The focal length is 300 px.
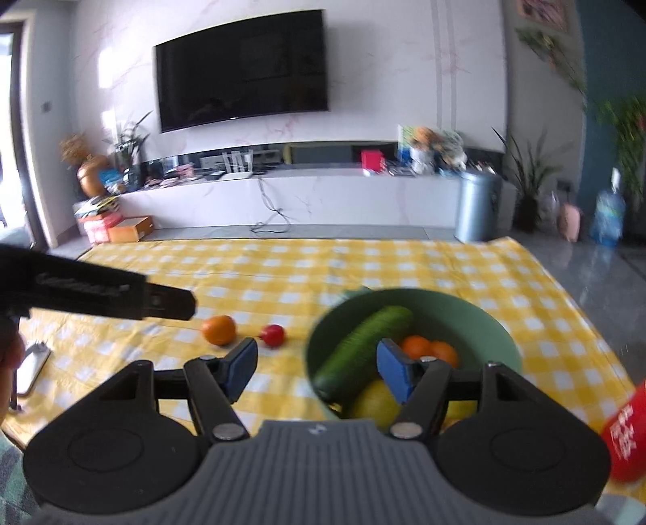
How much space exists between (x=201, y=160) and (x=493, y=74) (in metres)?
2.139

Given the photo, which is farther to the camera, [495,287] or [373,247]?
[373,247]

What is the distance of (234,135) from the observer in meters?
1.872

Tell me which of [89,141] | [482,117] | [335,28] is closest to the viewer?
[335,28]

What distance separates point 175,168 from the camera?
2.039m

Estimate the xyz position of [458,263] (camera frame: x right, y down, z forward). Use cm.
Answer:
(26.6, -1.6, 53.5)

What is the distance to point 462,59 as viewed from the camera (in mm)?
1425

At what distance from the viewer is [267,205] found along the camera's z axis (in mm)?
1825

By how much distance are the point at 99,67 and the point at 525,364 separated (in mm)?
3081

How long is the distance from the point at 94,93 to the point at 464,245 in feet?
9.509

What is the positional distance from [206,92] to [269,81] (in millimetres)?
439

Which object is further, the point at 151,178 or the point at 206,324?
the point at 151,178

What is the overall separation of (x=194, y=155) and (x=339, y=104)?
3.614 ft

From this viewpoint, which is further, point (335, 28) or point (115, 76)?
point (115, 76)

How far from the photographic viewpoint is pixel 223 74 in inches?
61.88

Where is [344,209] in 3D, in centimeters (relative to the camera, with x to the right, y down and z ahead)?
(15.7, -37.5, 178.6)

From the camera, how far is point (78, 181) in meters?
1.937

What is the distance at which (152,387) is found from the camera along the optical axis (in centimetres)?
6.9

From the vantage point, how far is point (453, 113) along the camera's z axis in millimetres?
1621

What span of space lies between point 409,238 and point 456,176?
20.15 inches

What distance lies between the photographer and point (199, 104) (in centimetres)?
168.5

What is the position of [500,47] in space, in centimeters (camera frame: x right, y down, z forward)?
(121.2, -149.2, 131.4)

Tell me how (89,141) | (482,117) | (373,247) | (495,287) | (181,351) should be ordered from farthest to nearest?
1. (89,141)
2. (482,117)
3. (373,247)
4. (495,287)
5. (181,351)
